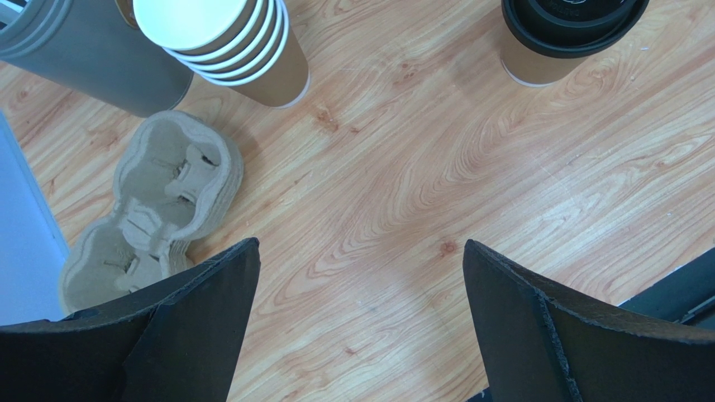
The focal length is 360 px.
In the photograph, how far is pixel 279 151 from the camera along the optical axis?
0.37 meters

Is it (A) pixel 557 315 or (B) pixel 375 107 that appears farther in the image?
(B) pixel 375 107

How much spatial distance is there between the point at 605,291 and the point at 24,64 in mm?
497

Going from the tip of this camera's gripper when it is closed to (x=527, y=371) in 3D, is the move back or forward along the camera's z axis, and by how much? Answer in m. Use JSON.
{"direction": "back", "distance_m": 0.058}

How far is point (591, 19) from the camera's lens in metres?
0.22

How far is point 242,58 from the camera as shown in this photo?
9.59 inches

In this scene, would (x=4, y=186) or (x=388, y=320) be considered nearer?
(x=388, y=320)

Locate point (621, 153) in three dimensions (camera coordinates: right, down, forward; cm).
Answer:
(22.0, -4.3, 30.5)

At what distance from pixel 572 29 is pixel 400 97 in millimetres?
157

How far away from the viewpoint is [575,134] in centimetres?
31.3

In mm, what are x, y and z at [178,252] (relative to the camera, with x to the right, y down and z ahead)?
(-164, 43, 322)

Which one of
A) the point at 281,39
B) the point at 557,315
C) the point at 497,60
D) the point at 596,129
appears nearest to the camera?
the point at 557,315

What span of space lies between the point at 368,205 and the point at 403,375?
0.16 metres

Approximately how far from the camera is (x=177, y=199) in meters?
0.35

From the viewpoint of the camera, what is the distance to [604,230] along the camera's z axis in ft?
0.99

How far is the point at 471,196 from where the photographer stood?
32.6 cm

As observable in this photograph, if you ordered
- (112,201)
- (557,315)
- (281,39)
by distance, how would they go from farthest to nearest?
(112,201) > (281,39) > (557,315)

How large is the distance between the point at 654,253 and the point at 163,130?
17.15 inches

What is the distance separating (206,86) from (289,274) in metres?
0.22

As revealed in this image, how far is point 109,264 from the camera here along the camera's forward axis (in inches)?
13.65

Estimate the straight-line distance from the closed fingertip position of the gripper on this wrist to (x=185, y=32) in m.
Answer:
0.18

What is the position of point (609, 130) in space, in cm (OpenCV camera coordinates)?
(21.2, -6.3, 30.8)

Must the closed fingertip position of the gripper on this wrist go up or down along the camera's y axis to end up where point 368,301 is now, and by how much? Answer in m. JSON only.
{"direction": "down", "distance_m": 0.071}

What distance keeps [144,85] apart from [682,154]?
1.596ft

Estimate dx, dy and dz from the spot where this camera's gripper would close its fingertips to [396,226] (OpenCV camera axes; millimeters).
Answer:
(32, 2, 188)

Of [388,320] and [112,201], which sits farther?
[112,201]

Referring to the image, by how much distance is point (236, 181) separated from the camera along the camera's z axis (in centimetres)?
32.1
